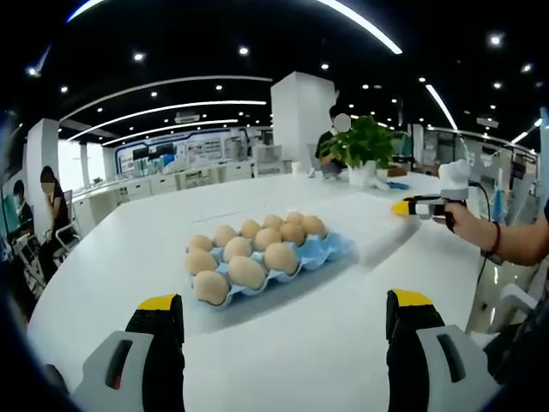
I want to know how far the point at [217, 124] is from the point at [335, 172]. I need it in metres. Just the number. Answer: 5.9
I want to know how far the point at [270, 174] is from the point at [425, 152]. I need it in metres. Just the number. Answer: 5.6
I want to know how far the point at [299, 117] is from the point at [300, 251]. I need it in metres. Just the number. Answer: 3.5
